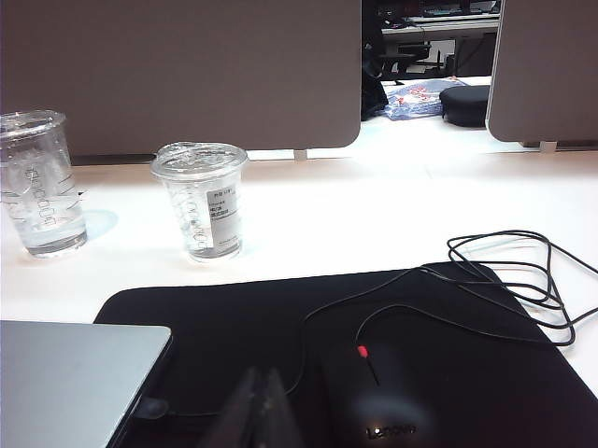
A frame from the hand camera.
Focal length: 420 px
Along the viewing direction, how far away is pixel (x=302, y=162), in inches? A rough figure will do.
Around 28 in.
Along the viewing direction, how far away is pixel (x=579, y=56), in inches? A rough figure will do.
Around 24 in.
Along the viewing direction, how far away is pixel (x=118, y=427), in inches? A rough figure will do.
Around 10 in.
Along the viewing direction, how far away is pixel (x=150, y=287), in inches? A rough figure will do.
Around 16 in.
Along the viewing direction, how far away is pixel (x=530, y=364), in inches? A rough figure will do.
Around 12 in.
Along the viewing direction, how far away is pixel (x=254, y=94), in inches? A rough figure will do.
Around 27 in.
